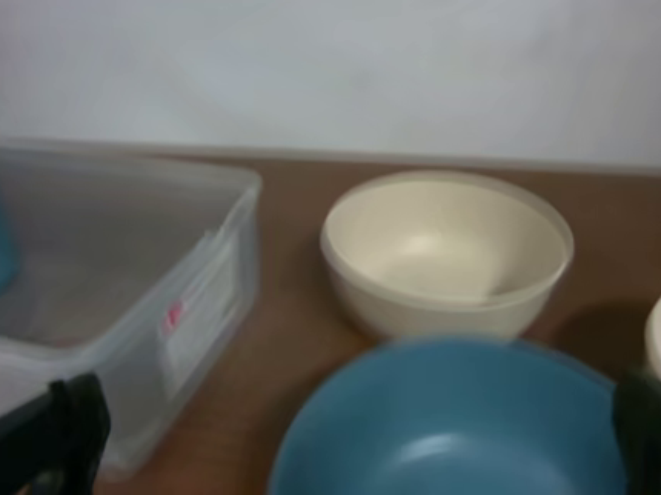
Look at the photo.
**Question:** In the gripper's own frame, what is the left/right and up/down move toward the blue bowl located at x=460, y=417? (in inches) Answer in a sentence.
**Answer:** The sideways and vertical offset from the gripper's axis to the blue bowl located at x=460, y=417 is 2.3 inches to the right and 5.3 inches down.

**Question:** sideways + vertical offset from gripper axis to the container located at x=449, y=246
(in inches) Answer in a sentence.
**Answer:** The in-plane displacement from the gripper axis to the container located at x=449, y=246 amounts to 3.4 inches to the right and 5.2 inches down.

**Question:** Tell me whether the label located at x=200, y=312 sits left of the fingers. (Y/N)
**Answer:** Y

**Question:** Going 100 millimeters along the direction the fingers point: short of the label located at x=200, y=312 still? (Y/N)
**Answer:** Y

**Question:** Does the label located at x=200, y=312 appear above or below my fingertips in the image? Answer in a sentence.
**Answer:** In the image, the label located at x=200, y=312 is above the fingertips.

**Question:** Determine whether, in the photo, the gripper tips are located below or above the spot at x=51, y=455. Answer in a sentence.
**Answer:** The gripper tips appear above the spot at x=51, y=455 in the photo.

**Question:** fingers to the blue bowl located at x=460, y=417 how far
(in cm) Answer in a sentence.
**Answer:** The distance from the fingertips to the blue bowl located at x=460, y=417 is 19.2 centimeters.

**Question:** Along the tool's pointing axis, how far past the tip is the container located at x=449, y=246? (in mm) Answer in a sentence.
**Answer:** The fingertips would draw even with the container located at x=449, y=246 after a forward move of 312 millimeters.

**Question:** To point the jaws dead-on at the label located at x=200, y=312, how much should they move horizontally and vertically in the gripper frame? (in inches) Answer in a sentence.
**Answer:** The alignment correction needed for the label located at x=200, y=312 in the gripper frame is 3.3 inches to the left and 3.8 inches down.

